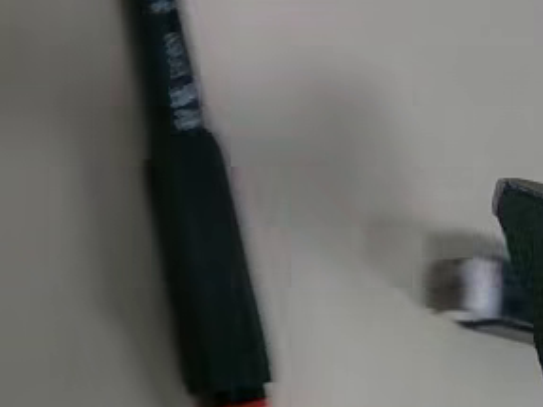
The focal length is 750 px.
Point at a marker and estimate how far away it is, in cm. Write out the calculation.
Position in the image: (218, 326)
Edge pixels: (151, 206), (229, 191)
Apparent span = √((229 - 151)² + (206 - 191)²) = 79 px
True span ≈ 1.4 cm
Distance = focal length · true span / apparent span = 750 · 1.4 / 79 = 13.3 cm
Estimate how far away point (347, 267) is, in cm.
14.2
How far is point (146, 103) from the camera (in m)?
0.138
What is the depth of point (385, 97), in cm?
15.5
